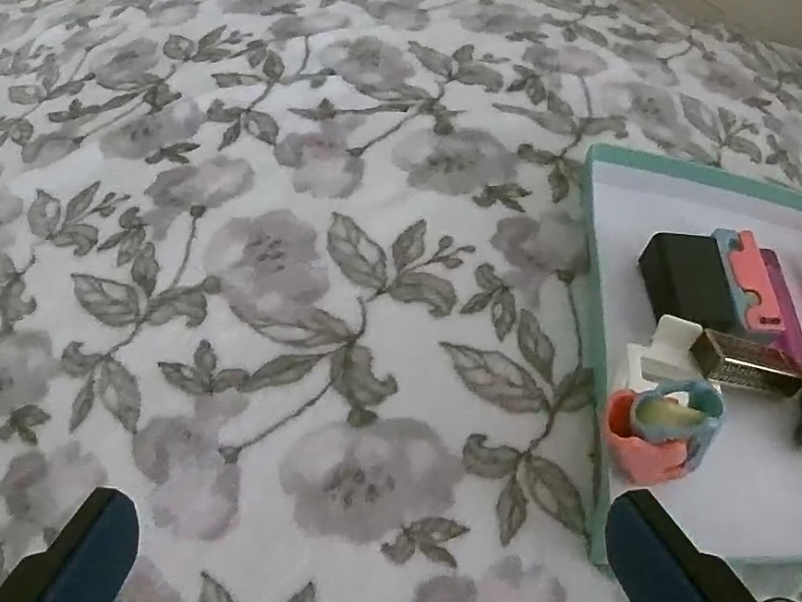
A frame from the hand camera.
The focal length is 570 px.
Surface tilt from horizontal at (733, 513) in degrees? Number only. 1
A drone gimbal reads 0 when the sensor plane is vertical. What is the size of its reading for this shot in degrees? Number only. 58
